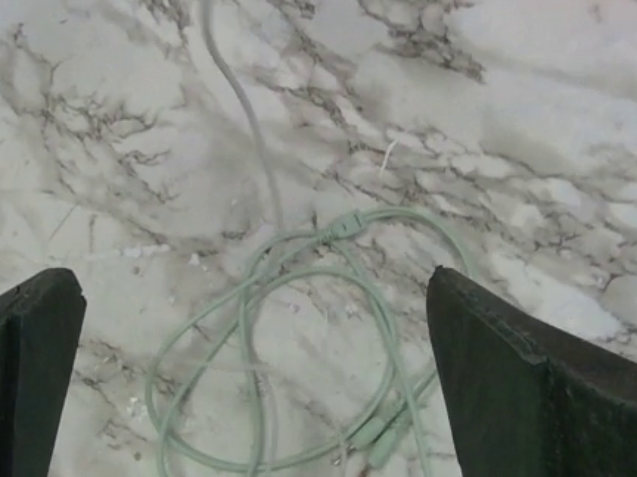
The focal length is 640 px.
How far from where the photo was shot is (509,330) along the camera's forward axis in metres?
0.104

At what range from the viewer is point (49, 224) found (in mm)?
416

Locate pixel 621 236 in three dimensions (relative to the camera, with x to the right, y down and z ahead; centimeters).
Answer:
(16.8, -0.2, 36.7)

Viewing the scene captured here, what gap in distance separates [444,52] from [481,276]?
0.479 ft

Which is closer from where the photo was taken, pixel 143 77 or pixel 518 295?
pixel 518 295

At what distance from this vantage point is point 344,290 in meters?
0.379

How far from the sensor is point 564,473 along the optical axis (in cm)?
8.3

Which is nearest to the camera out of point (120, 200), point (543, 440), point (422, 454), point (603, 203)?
point (543, 440)

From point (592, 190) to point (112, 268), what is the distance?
0.293 meters

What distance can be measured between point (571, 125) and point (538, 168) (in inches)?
1.32

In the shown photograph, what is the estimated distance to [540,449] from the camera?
90 millimetres

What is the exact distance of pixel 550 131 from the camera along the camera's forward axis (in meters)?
0.387

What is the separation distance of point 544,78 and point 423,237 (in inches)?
4.93

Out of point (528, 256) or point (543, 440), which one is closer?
point (543, 440)

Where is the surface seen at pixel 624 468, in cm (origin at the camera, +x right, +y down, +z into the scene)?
(3.1, 2.4, 6.9)

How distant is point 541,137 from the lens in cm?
38.7

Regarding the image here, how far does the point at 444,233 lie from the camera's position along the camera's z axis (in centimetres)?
38.0

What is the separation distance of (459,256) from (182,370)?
175 millimetres

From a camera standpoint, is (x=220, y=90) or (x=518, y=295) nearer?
(x=518, y=295)

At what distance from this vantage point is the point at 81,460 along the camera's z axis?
37.4 centimetres

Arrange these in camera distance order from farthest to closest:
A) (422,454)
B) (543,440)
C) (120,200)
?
(120,200)
(422,454)
(543,440)

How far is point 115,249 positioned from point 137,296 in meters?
0.035

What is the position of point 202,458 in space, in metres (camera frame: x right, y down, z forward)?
(-0.066, 0.123, 0.362)
